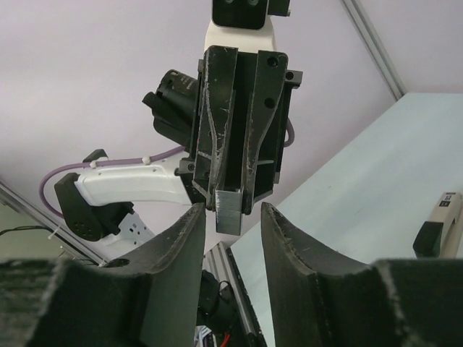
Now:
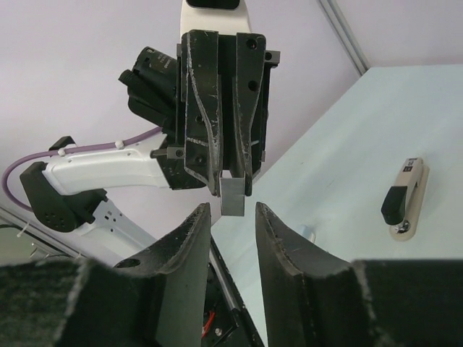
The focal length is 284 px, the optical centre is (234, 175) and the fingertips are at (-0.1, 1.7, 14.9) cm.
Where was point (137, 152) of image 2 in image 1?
[162, 168]
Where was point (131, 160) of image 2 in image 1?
[156, 176]
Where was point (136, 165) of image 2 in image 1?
[160, 181]
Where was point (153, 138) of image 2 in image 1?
[177, 156]
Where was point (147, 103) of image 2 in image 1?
[169, 123]
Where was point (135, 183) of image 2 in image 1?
[159, 199]
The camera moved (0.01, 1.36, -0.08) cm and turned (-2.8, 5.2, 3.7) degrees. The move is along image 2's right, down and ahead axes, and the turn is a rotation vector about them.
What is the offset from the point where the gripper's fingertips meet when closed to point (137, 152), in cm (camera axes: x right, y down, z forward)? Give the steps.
Same point in image 1: (162, 168)
Lens distortion: small
Corrected for the turn = (162, 168) rotated by (2.8, -5.2, -3.7) degrees = (133, 159)
Shift in y = 159 - 152 = 7 px, too small to triangulate
Depth by eye ≈ 36.0 cm
Right of the camera = (x - centre x) * depth / focal length = (137 - 234) * 36.0 / 284 = -12.3 cm
Down from the camera = (y - centre y) * depth / focal length = (152 - 175) * 36.0 / 284 = -2.9 cm
From the fingertips = (right, down, depth) - fingertips = (-12.3, -2.9, 36.0) - (-0.1, 1.7, 14.9) = (-12.2, -4.6, 21.1) cm
Between the fingers? no
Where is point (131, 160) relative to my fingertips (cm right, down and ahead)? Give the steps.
Same point in image 1: (156, 176)
Lens distortion: small
Corrected for the turn = (156, 176) rotated by (2.8, -5.2, -3.7) degrees = (127, 168)
Shift in y = 168 - 160 = 8 px, too small to triangulate
Depth by eye ≈ 36.0 cm
Right of the camera = (x - centre x) * depth / focal length = (131 - 234) * 36.0 / 284 = -13.1 cm
Down from the camera = (y - centre y) * depth / focal length = (160 - 175) * 36.0 / 284 = -1.9 cm
From the fingertips = (right, down, depth) - fingertips = (-13.1, -1.9, 36.0) - (-0.1, 1.7, 14.9) = (-13.0, -3.6, 21.1) cm
Between the fingers? no
